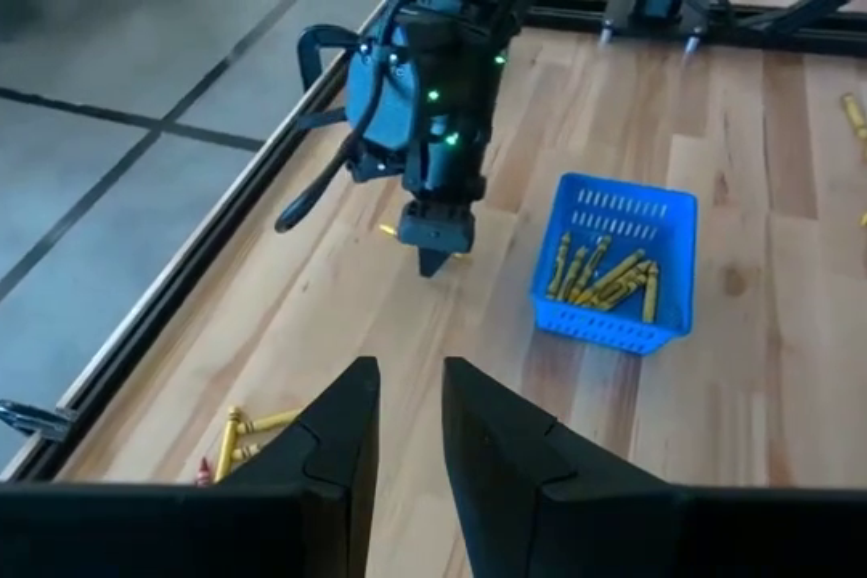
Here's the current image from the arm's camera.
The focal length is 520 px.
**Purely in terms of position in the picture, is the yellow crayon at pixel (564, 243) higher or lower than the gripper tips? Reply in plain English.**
The yellow crayon at pixel (564, 243) is higher in the picture.

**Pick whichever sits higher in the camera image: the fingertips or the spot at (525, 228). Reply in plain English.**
In the camera image, the spot at (525, 228) appears higher than the fingertips.

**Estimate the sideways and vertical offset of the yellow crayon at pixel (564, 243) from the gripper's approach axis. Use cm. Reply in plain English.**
The gripper should go 17.6 centimetres to the right and 6.7 centimetres down.

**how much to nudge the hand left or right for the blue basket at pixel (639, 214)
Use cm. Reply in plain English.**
From here, 23.9 centimetres to the right.

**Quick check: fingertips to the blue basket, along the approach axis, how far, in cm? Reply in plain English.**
37.3 centimetres or so.

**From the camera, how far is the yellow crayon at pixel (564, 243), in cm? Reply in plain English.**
Its depth is about 49.0 centimetres.

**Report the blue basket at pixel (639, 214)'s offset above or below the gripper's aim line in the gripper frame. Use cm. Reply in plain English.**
In the gripper's own frame, the vertical correction needed to align with the blue basket at pixel (639, 214) is 3.8 centimetres down.

